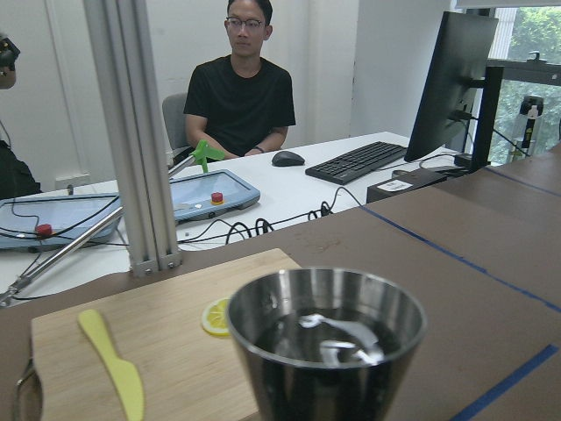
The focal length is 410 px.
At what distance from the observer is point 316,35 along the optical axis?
2.45m

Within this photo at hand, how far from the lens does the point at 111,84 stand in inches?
17.99

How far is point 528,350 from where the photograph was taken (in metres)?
0.45

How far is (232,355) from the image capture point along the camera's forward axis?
416 mm

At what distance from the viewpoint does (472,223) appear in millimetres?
732

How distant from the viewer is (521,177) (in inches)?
37.38

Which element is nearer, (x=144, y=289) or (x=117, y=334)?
(x=117, y=334)

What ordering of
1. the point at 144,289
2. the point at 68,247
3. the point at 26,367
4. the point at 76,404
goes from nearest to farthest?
1. the point at 76,404
2. the point at 26,367
3. the point at 144,289
4. the point at 68,247

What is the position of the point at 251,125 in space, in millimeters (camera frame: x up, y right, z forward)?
(387, -133, 1816)

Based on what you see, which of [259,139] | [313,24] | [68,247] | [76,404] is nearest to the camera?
[76,404]

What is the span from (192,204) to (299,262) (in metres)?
0.45

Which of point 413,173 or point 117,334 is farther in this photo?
point 413,173

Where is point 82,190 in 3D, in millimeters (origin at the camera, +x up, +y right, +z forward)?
(60, -545, 1121)

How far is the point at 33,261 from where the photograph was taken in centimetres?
79.5

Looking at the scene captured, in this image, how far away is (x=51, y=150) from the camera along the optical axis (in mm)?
2185

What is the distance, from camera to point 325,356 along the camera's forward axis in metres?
0.16

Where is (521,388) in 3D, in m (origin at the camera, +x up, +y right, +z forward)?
(-0.174, 0.238, 0.401)

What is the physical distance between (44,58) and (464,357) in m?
2.28

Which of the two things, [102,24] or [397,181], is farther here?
[397,181]

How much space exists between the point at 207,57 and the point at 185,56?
5.50 inches

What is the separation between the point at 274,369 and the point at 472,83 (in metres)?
1.12

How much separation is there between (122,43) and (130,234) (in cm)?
23.3

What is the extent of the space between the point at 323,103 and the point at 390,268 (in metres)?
2.14
